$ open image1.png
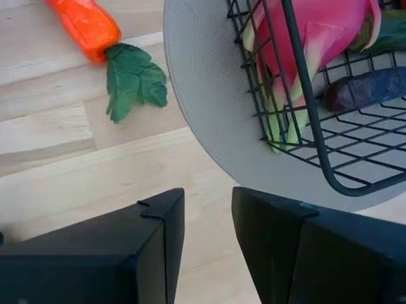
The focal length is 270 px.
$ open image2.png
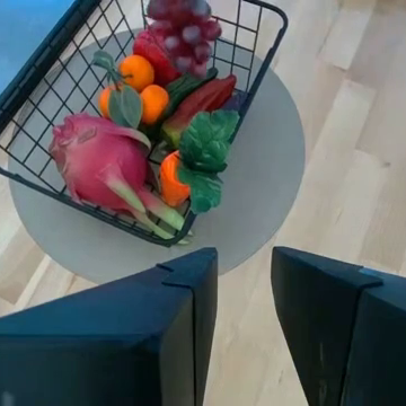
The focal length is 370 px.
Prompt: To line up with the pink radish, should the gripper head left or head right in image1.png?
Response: right

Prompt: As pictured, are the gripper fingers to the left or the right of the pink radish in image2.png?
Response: right

